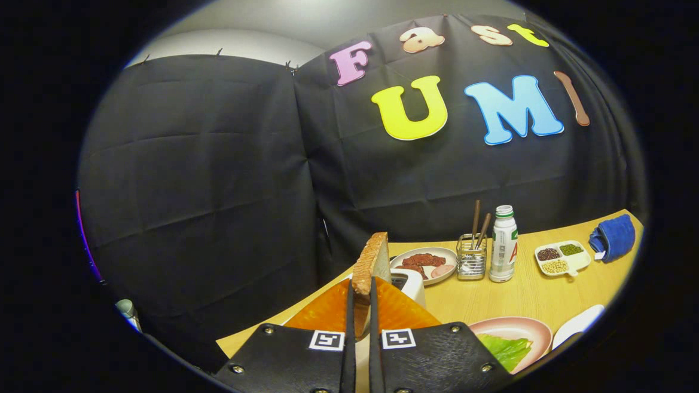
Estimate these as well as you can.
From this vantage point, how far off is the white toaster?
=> 0.207 m
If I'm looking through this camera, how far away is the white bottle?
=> 0.281 m
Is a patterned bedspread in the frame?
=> no
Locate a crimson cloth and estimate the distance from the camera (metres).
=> not in this picture
